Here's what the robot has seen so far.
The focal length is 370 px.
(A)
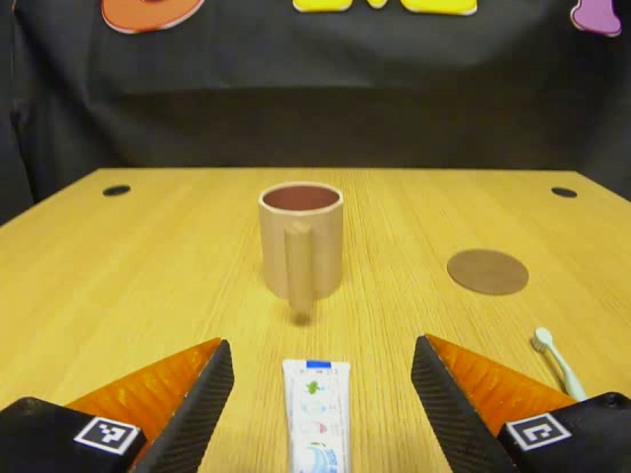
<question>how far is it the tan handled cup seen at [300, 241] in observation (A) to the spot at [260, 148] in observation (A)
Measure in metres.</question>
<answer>0.438 m</answer>
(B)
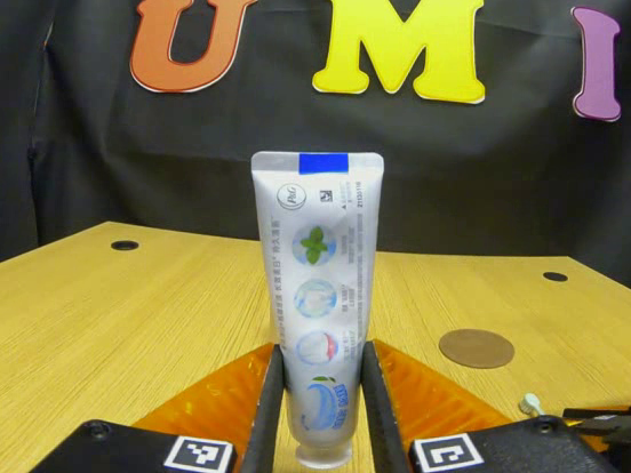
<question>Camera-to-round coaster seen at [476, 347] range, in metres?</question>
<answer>0.350 m</answer>
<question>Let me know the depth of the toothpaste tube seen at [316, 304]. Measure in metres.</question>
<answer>0.115 m</answer>
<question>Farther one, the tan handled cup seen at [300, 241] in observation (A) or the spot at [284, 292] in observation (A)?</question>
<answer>the spot at [284, 292] in observation (A)</answer>
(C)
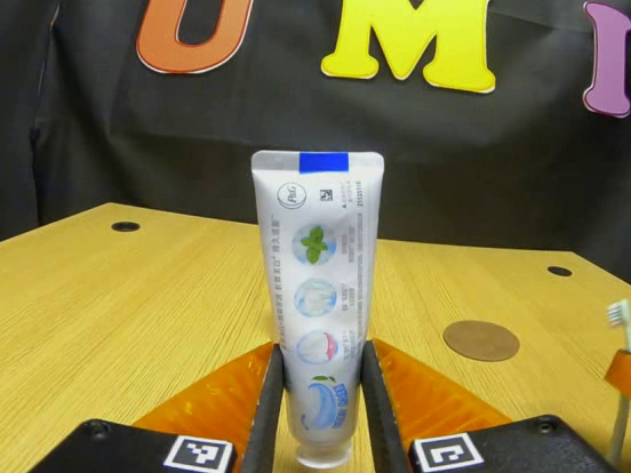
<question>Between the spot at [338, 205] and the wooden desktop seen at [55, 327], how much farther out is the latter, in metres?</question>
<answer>0.172 m</answer>
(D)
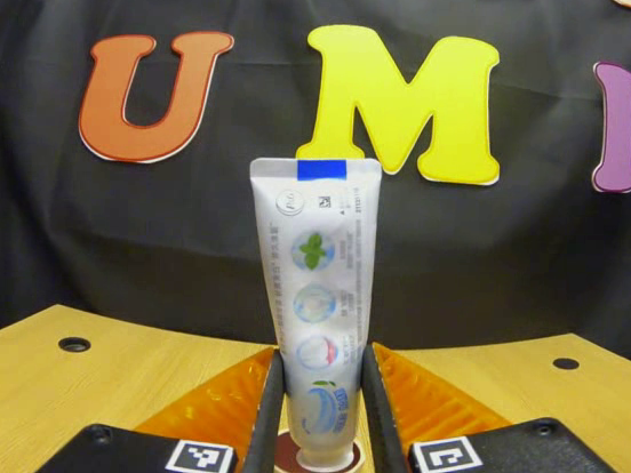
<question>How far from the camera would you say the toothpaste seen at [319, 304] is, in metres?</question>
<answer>0.120 m</answer>
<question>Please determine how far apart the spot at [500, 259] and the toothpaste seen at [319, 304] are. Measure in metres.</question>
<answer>0.520 m</answer>
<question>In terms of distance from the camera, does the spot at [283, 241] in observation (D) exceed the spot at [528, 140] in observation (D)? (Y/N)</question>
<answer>N</answer>
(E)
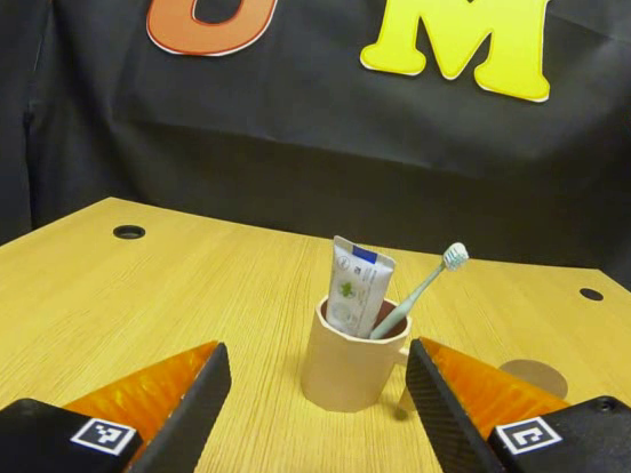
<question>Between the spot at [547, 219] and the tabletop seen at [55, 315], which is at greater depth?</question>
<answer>the spot at [547, 219]</answer>
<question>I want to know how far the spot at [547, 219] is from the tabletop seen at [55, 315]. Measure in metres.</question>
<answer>0.744 m</answer>
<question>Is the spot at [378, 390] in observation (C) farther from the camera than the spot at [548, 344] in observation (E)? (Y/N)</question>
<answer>N</answer>
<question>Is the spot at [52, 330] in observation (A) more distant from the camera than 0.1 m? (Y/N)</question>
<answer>Y</answer>
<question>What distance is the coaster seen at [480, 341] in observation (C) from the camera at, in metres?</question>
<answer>0.339 m</answer>
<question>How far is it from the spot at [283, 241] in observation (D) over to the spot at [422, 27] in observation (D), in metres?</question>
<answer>0.583 m</answer>
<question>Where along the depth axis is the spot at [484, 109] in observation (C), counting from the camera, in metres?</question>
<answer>0.572 m</answer>
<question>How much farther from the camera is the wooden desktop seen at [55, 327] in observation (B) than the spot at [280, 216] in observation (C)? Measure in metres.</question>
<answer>0.203 m</answer>
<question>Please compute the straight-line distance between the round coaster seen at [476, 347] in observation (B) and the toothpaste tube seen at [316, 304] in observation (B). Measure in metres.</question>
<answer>0.311 m</answer>
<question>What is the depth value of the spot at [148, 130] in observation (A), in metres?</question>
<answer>0.637 m</answer>
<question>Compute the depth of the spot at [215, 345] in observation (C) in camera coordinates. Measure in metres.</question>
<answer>0.309 m</answer>
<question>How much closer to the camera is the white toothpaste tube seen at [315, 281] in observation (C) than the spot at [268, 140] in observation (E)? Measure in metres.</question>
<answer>0.453 m</answer>
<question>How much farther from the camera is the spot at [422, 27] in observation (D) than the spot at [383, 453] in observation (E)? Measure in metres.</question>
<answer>0.276 m</answer>
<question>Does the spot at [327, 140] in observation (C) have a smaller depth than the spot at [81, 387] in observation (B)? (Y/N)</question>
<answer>N</answer>
